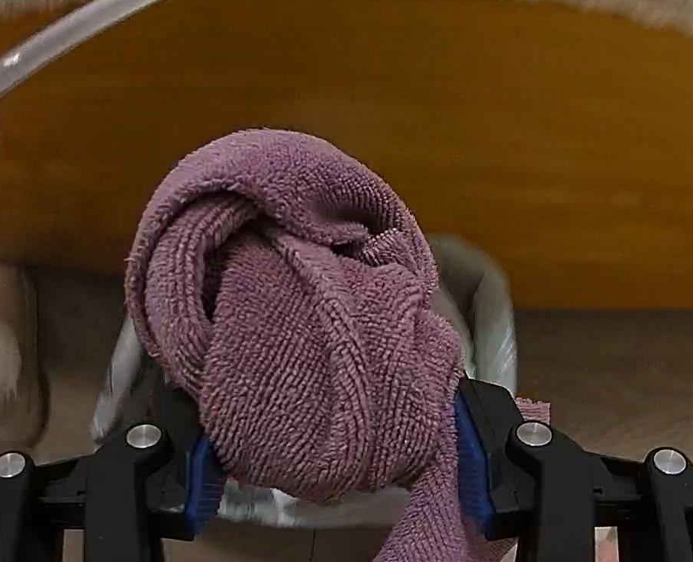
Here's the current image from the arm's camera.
I'd like the distance from the camera to the spot at pixel [560, 468].
[A] 3.4 centimetres
[B] 13.7 centimetres
[C] 6.8 centimetres
Answer: [C]
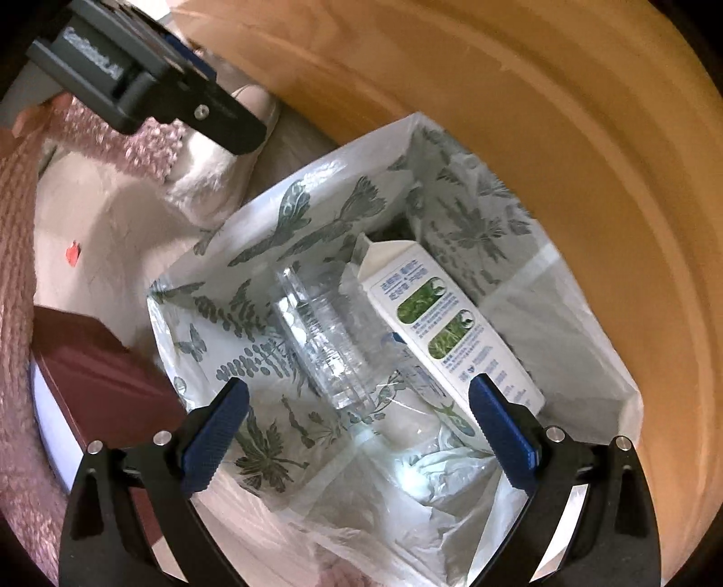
I'd like the distance from the camera to the spot at pixel [360, 149].
[A] 7.3 centimetres
[B] 12.6 centimetres
Answer: [B]
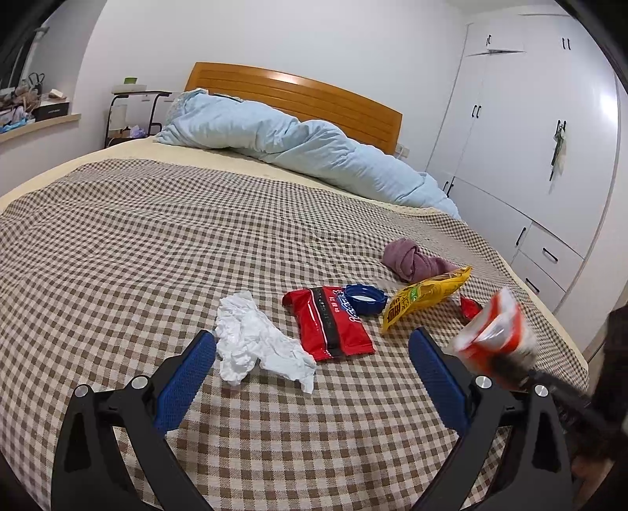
I'd like the distance from the camera to the spot at pixel [216, 368].
[A] 14.7 centimetres
[B] 22.9 centimetres
[C] 35.7 centimetres
Answer: [A]
